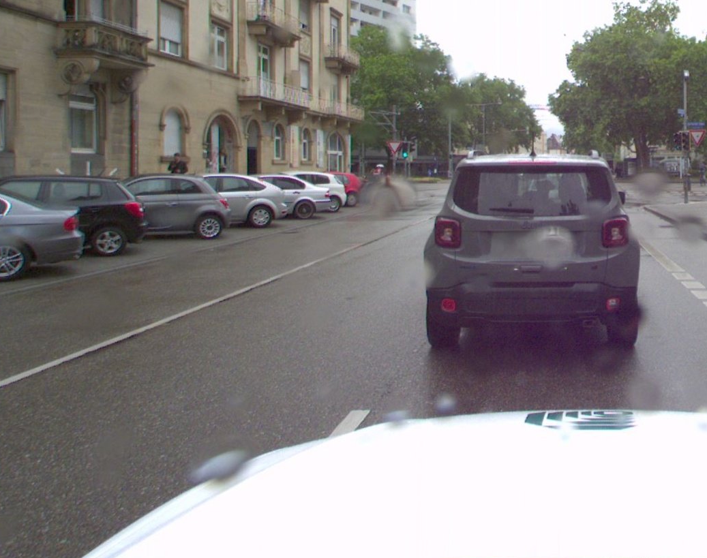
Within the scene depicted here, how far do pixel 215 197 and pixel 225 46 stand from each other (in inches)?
617

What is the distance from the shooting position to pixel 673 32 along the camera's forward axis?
2588 inches

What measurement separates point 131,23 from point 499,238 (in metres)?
22.6

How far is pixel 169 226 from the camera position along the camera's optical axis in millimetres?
17304

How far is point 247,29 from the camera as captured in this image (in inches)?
1267

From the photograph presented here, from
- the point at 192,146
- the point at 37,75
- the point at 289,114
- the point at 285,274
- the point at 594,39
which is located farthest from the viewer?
the point at 594,39

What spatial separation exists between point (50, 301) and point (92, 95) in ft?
49.6

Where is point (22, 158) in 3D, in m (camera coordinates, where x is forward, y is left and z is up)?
(21.00, 8.24, 3.39)

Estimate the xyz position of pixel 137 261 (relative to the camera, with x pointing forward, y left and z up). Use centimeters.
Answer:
(1416, 364, 44)

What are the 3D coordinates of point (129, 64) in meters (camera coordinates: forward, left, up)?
(22.86, 6.51, 6.68)

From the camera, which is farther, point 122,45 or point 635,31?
point 635,31

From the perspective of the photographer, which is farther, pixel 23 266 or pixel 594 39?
pixel 594 39

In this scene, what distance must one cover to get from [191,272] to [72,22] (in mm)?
14093

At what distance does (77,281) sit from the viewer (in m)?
12.3

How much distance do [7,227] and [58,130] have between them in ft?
36.5

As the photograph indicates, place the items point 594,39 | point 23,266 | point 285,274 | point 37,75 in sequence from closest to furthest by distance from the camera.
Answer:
point 285,274 → point 23,266 → point 37,75 → point 594,39

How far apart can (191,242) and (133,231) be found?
239 cm

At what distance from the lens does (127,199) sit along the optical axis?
48.1 feet

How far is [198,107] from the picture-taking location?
28.8m

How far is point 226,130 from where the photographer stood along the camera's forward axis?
31660 mm

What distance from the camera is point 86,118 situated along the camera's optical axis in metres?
23.9

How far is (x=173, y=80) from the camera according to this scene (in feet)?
88.9

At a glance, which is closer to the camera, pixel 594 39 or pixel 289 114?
pixel 289 114
